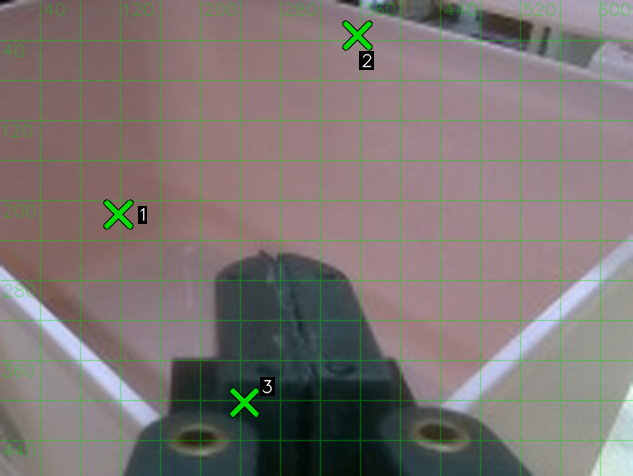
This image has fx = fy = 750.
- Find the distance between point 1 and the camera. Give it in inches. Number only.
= 12.9
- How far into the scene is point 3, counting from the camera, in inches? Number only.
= 3.1
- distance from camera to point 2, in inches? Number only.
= 10.3
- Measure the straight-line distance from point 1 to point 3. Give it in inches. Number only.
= 10.3
